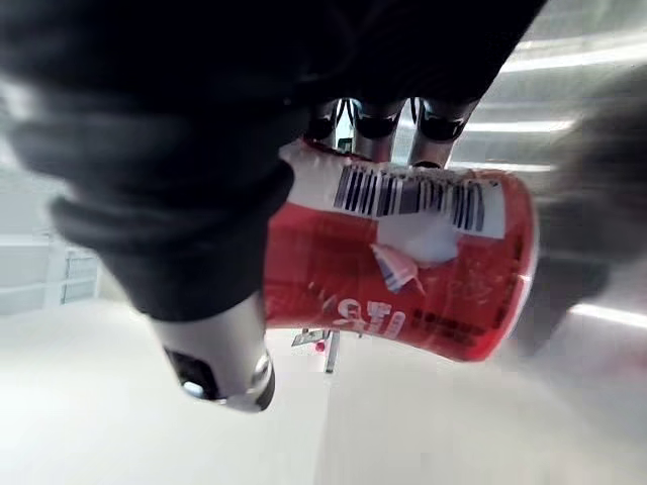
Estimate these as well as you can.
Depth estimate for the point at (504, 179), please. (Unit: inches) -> about 3.7 in
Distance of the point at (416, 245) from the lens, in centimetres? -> about 9.0 cm
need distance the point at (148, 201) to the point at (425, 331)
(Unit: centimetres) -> about 8.2 cm
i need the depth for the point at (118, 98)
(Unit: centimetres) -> about 4.2 cm
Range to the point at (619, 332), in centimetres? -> about 13.8 cm
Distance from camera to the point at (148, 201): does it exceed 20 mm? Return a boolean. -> true
